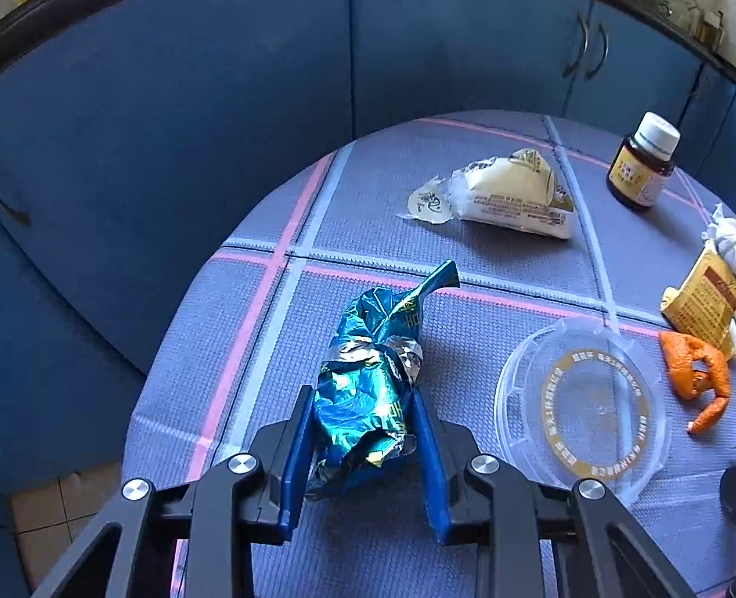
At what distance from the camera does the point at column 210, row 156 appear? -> 28.6 centimeters
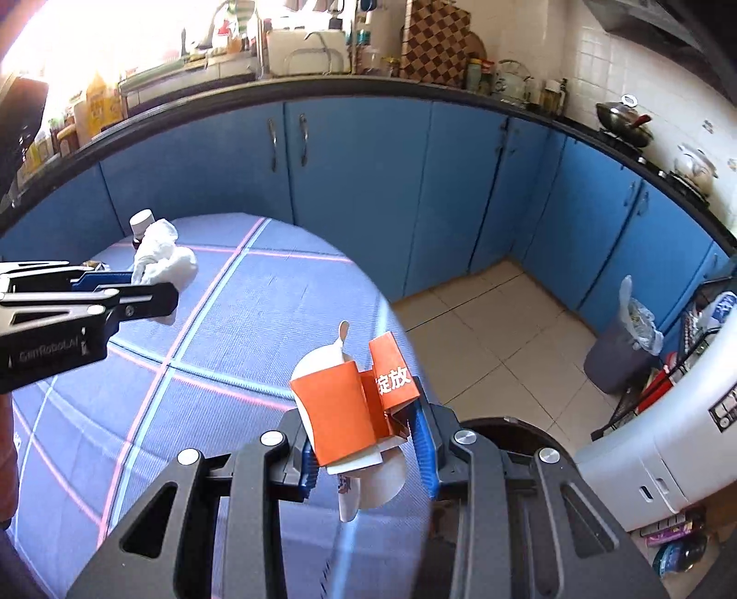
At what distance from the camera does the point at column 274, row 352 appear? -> 20.8 centimeters
